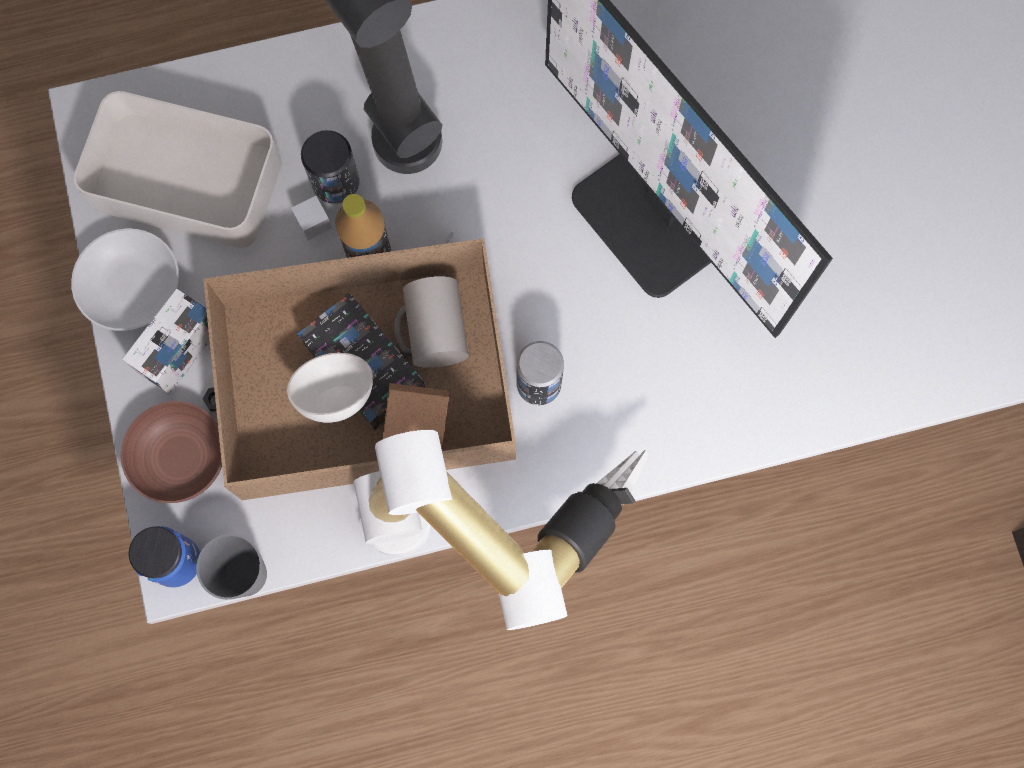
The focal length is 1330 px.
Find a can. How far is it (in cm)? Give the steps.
Position in the image: (539, 372)
Edge pixels: (517, 373), (562, 373)
Apparent span = 562 - 517 = 45 px
Actual span: about 6.2 cm
Distance from the camera = focal length * actual span / apparent span = 1330 * 6.2 / 45 = 183.2 cm
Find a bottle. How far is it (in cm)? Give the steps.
Position in the image: (361, 227)
Edge pixels: (338, 231), (382, 219)
Apparent span = sqrt((382 - 338)^2 + (231 - 219)^2) = 46 px
Actual span: about 6.4 cm
Distance from the camera = focal length * actual span / apparent span = 1330 * 6.4 / 46 = 185.0 cm
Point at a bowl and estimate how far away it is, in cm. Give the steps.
Position in the image: (330, 387)
Edge pixels: (287, 388), (371, 388)
Apparent span = 371 - 287 = 84 px
Actual span: about 11.7 cm
Distance from the camera = focal length * actual span / apparent span = 1330 * 11.7 / 84 = 185.2 cm
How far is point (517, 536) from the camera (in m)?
2.60
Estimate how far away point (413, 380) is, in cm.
189.0
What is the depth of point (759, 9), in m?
2.10
